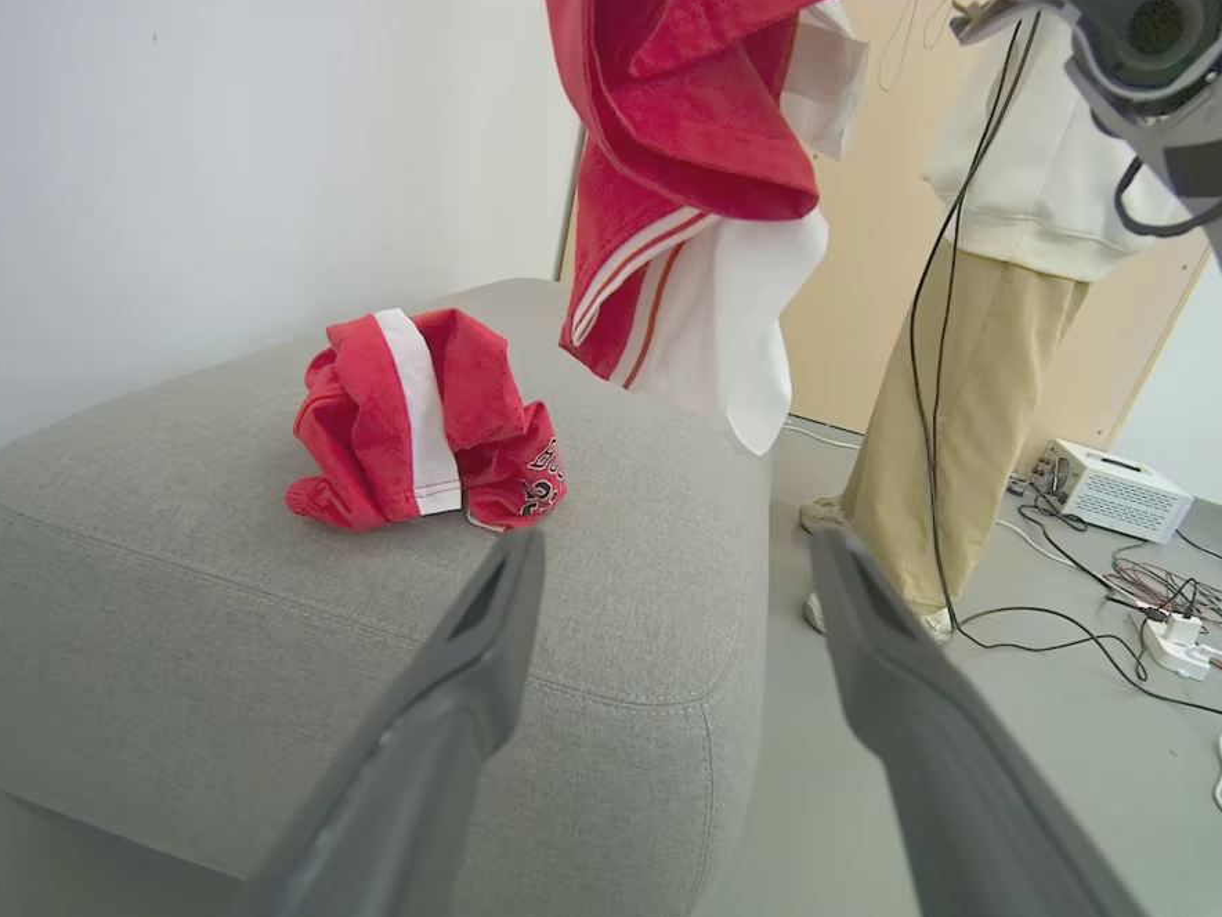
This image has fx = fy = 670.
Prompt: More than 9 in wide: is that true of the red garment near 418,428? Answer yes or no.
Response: no

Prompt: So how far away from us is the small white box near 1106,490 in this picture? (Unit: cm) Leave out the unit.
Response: 208

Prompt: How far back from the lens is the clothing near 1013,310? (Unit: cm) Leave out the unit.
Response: 92

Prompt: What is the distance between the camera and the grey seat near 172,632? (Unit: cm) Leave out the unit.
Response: 39

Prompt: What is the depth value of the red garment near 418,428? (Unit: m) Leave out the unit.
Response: 0.41

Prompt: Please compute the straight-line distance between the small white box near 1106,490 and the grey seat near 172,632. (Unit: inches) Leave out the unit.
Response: 92

